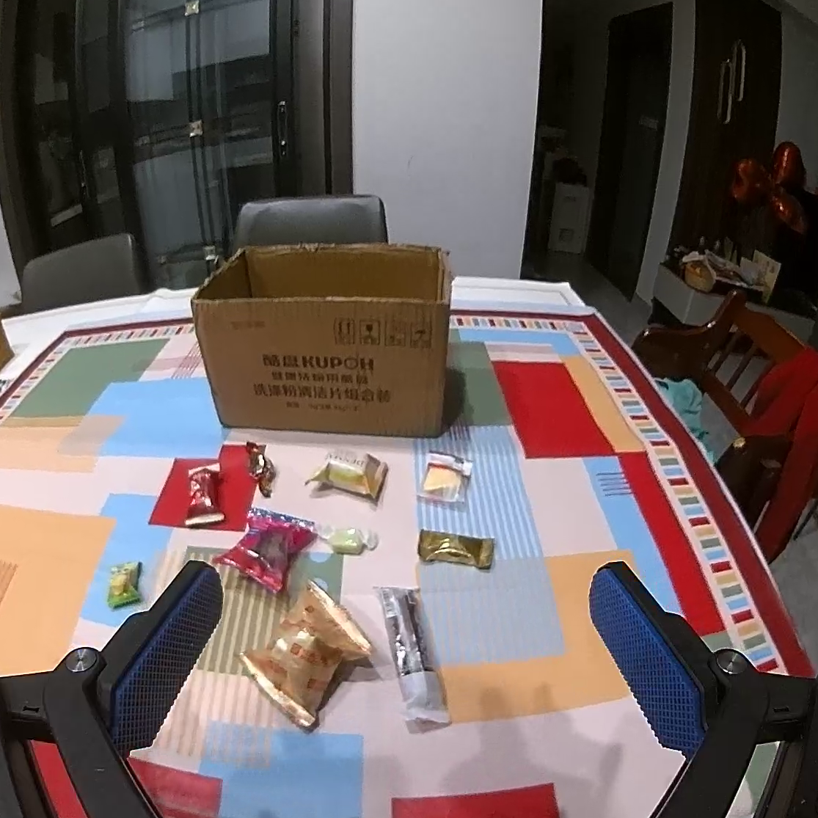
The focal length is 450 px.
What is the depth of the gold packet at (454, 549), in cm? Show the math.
True span ≈ 6.0 cm
Endpoints: (418, 545), (494, 555)
Span in the image = √((494 − 418)² + (555 − 545)²) = 77 px
Depth = focal length × true span / span in the image = 450 × 6.0 / 77 = 35.1 cm
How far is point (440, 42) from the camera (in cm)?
101.7
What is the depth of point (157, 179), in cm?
135.4
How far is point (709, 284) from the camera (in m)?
1.858
